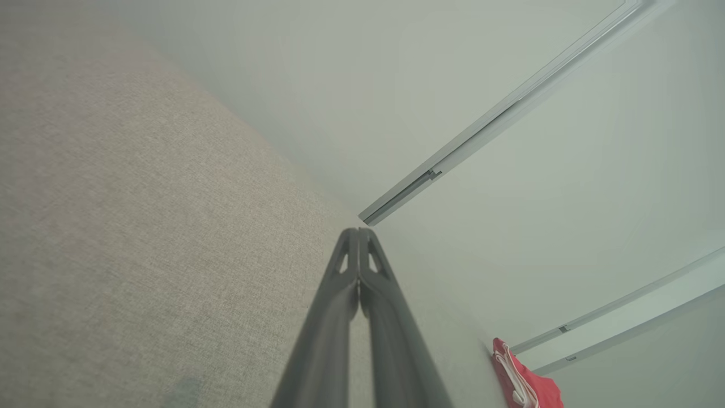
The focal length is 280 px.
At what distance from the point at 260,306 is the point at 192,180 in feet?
0.41

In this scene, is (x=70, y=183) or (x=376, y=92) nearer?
(x=70, y=183)

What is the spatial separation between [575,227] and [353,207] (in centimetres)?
69.9

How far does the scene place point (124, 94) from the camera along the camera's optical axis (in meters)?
0.25

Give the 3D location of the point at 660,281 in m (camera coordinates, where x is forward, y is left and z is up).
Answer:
(1.011, -1.149, -0.325)

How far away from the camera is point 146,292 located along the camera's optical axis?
0.544 feet

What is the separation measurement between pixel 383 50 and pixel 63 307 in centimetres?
60.0

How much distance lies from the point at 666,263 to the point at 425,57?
3.845 ft

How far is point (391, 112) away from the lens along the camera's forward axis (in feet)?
2.12

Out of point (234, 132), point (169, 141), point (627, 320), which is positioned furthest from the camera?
point (627, 320)

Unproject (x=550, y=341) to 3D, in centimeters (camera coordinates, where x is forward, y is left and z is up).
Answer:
(120.7, -84.2, -64.1)

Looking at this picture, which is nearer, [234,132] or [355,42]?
[234,132]

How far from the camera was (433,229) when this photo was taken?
0.85m

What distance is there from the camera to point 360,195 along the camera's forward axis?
0.77 metres

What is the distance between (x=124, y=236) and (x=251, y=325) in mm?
103

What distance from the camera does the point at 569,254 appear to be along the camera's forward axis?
36.14 inches

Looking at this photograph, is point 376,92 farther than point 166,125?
Yes

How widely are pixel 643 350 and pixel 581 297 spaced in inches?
17.08

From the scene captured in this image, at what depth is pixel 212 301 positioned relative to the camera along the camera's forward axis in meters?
0.19

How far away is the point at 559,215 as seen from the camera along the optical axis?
2.727ft

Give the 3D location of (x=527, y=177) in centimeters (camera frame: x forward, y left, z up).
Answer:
(75.9, -45.5, 5.3)

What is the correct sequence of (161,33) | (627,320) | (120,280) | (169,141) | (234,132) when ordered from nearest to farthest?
(120,280)
(169,141)
(234,132)
(161,33)
(627,320)

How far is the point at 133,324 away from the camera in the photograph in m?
0.15
